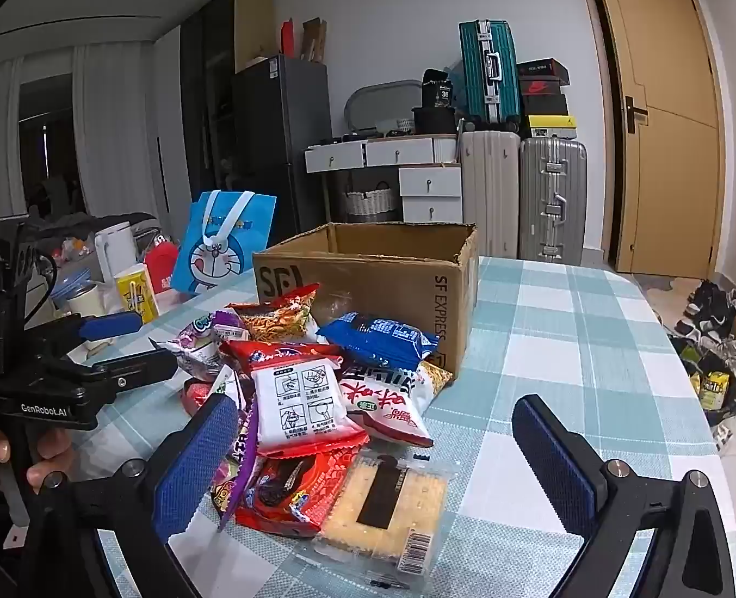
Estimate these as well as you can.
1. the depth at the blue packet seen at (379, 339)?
Around 228 millimeters.
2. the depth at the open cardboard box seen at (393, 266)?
Around 273 millimeters.
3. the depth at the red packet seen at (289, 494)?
Around 160 millimeters.
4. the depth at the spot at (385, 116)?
Around 2425 millimeters.
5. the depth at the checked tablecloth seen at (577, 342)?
Around 332 millimeters.
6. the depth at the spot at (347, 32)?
Around 2282 millimeters.
